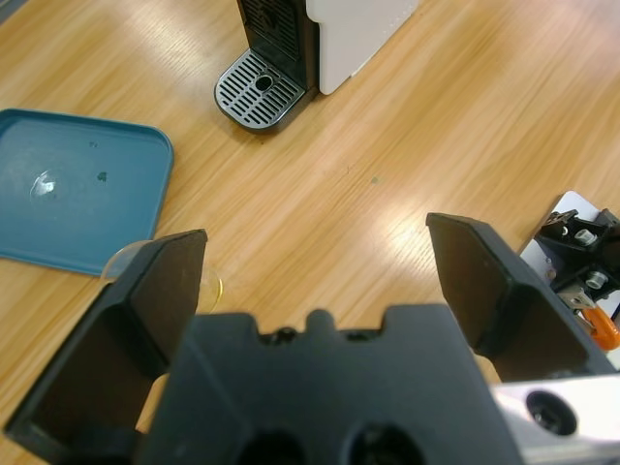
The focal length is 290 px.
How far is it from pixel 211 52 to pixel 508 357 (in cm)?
42.0

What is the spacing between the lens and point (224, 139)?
1.080ft

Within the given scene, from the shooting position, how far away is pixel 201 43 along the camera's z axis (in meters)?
0.35

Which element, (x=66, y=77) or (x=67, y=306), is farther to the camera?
(x=66, y=77)

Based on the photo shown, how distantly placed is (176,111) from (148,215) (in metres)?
0.13

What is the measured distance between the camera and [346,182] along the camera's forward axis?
1.054 ft

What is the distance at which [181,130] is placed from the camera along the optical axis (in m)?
0.33

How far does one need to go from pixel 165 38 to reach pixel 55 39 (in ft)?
0.48

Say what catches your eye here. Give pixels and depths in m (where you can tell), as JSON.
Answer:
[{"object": "glass", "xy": [209, 289]}, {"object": "drip grate", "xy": [258, 89], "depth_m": 0.312}, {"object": "tray", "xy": [73, 189], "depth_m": 0.317}]

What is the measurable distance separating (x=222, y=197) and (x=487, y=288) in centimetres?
29.0

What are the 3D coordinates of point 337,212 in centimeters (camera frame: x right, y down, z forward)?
(2.3, -4.3, 31.6)

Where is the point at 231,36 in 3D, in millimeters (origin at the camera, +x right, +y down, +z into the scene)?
(-105, -263, 350)

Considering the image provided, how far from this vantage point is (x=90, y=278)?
0.995 feet

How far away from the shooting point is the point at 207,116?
33.3 centimetres

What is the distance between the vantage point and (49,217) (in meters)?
0.31

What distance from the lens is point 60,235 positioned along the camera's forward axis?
30.9 cm

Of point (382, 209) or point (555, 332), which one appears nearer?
point (555, 332)

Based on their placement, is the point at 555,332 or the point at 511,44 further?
the point at 511,44
